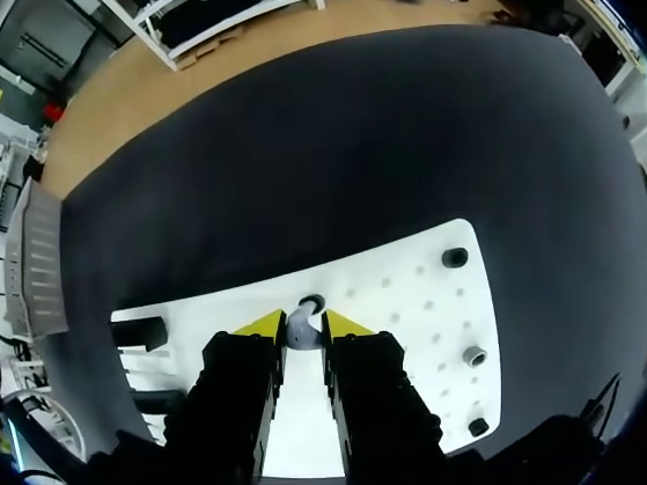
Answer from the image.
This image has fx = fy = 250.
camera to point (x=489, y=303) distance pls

11.8 cm

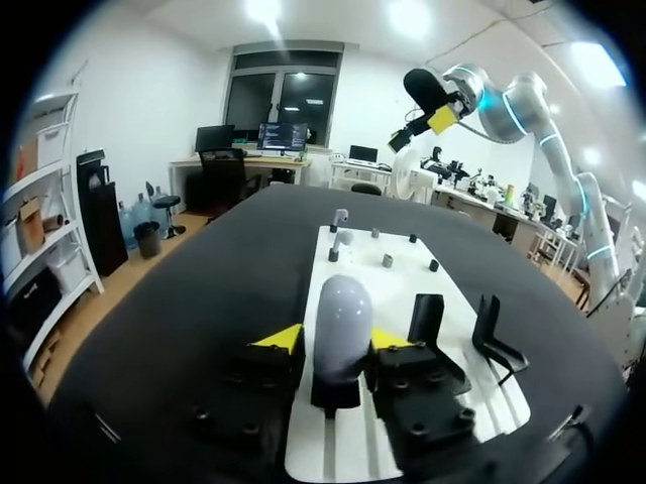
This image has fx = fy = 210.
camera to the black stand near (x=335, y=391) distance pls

7.6 cm

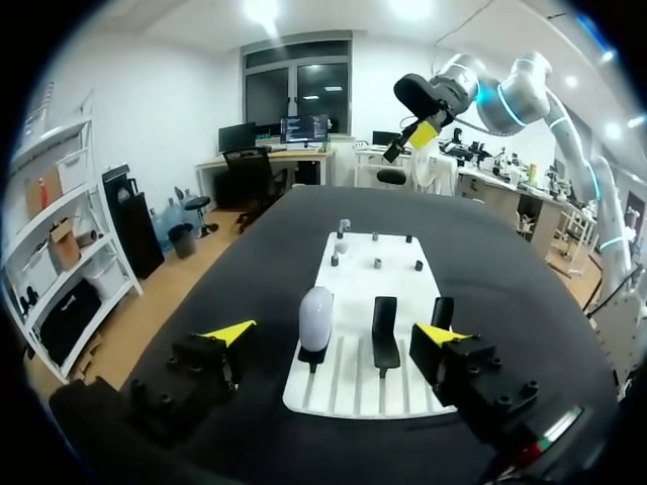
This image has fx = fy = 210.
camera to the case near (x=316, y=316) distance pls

15.9 cm

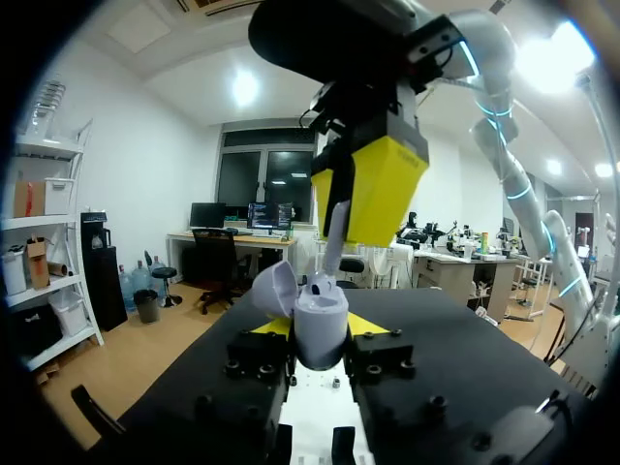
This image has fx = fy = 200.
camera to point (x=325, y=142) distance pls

278.7 cm

